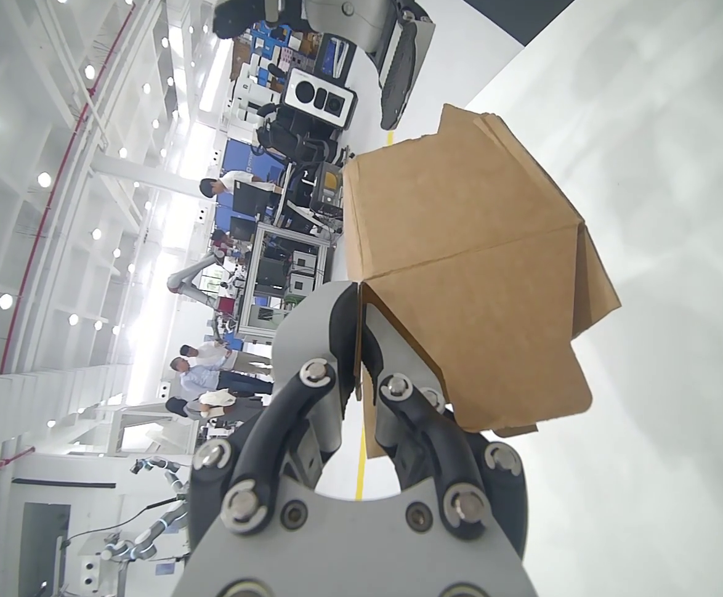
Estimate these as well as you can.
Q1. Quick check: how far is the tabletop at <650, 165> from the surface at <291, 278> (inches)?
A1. 122.4 in or so.

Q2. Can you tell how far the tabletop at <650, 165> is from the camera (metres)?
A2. Close to 0.299 m.

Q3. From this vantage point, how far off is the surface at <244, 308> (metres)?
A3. Looks like 2.949 m.

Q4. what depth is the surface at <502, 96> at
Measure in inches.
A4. Approximately 20.5 in.

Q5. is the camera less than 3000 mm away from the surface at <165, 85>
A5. no

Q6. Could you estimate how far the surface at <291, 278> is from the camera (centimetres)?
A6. It's roughly 321.6 cm from the lens.

